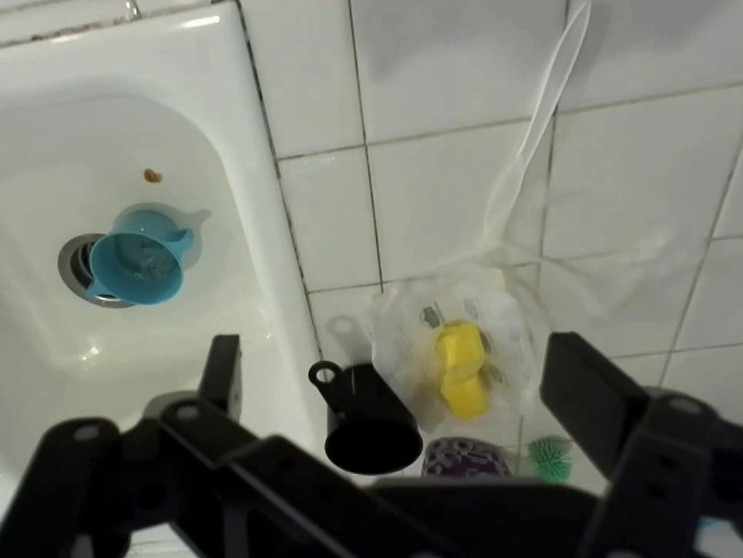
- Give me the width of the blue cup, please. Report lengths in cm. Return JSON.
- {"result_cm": 9.2}
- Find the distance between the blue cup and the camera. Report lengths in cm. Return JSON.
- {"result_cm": 60.6}
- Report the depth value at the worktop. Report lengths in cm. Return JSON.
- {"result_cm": 36.5}
